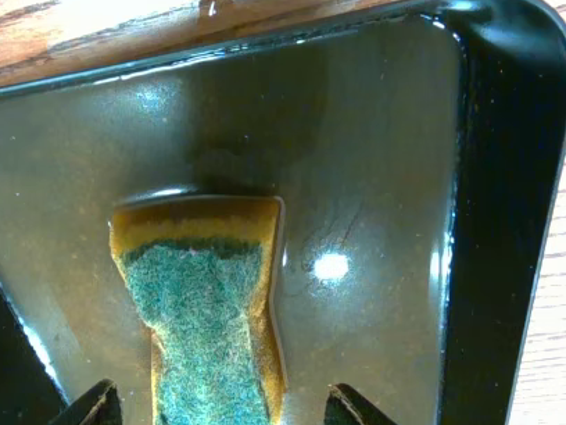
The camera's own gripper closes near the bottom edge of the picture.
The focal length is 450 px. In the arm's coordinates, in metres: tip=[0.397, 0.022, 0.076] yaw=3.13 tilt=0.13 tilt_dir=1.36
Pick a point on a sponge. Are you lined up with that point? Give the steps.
Sponge: at (192, 243)
Spot straight below the gripper: (225, 267)
Gap right in the image ≈ -0.010 m
Gap up in the image ≈ 0.006 m
Image right, in the arm's axes = (cos(yaw), sin(yaw)) = (cos(3.13), sin(3.13)) = (-1.000, 0.012)
Image up, in the arm's axes = (-sin(yaw), cos(yaw)) = (-0.012, -1.000)
Move = gap right · image right + gap up · image up = -0.010 · (-1.000, 0.012) + 0.006 · (-0.012, -1.000) = (0.010, -0.006) m
Goal = tip + move = (0.397, 0.022) + (0.010, -0.006) = (0.407, 0.016) m
Distance to move = √(0.010² + (-0.006)²) = 0.012 m
Lined up (within 0.02 m)? 0.012 < 0.02, so yes
